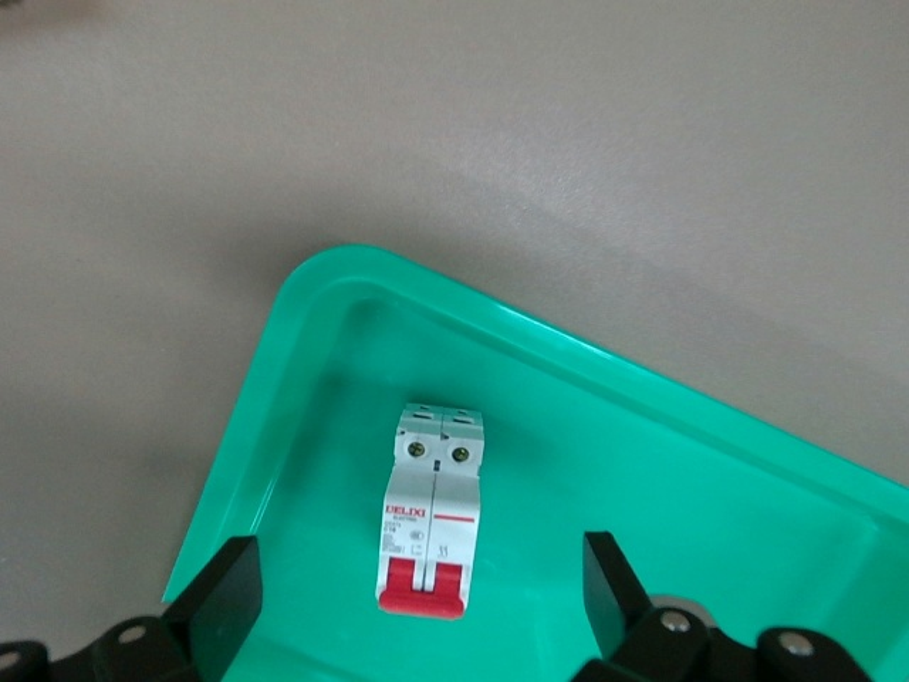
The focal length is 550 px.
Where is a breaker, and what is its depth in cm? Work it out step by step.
Location: (431, 512)
Endpoints: (383, 506), (479, 516)
Span in pixels = √((479 − 383)² + (516 − 506)²) = 97 px
Physical span ≈ 3.5 cm
Distance from the camera = focal length × physical span ÷ span in pixels = 550 × 3.5 ÷ 97 = 19.8 cm
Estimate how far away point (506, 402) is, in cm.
25.8
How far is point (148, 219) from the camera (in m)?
0.244
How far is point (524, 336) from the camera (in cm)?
22.7
